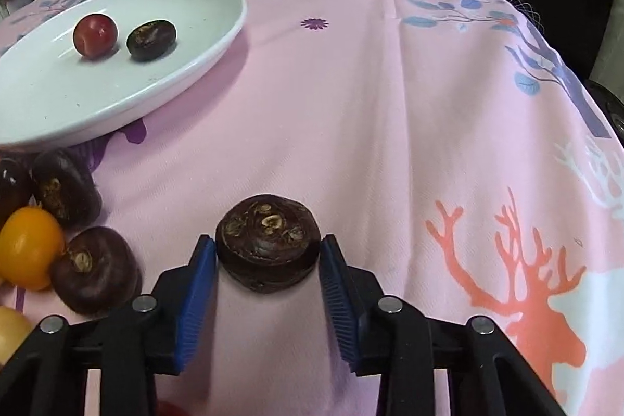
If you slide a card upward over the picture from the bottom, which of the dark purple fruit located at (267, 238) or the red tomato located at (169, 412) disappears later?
The dark purple fruit
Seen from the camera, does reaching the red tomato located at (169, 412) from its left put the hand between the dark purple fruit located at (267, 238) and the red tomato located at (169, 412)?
No
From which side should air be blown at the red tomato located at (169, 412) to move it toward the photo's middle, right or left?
Left
